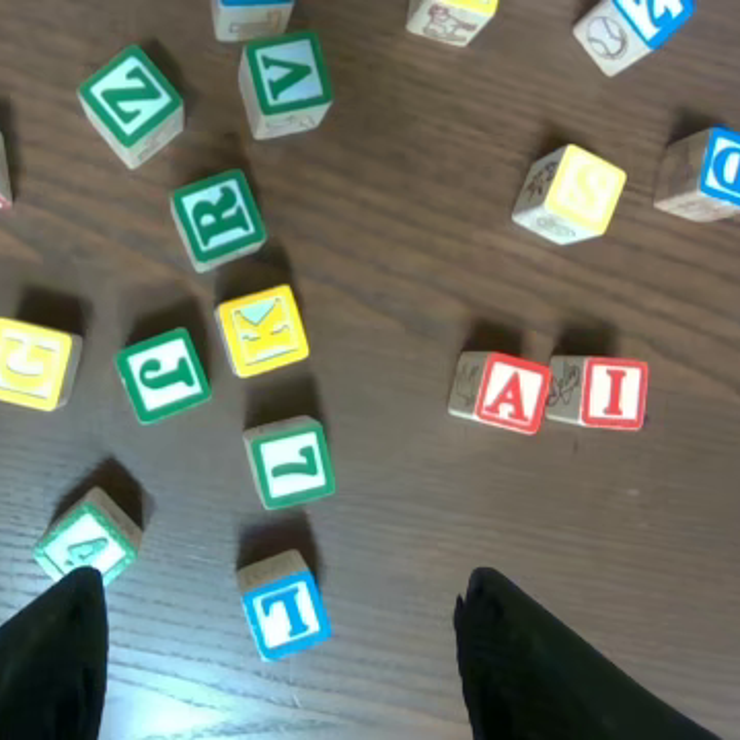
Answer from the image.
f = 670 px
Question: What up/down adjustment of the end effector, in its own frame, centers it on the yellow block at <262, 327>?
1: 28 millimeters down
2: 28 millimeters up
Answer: 1

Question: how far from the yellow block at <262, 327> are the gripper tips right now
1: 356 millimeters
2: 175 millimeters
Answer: 2

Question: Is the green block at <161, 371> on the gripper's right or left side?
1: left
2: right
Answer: 1

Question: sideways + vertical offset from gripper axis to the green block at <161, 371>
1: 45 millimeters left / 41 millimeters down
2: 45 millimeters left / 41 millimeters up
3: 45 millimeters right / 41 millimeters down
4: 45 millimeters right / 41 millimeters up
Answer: 1

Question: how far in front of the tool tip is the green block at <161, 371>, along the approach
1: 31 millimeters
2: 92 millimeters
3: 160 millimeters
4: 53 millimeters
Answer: 3

